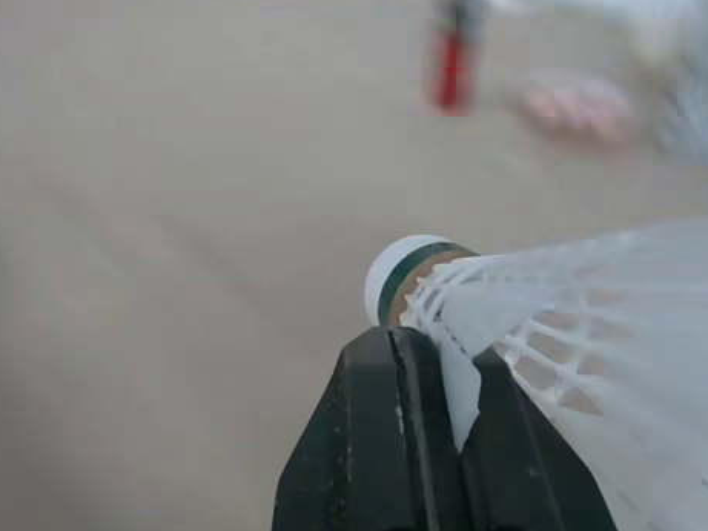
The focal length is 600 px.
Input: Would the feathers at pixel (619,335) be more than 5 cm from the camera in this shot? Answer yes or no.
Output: yes
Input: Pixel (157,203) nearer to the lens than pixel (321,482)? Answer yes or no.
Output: no
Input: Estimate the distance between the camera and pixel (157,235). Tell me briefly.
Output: 24.9 cm or so.
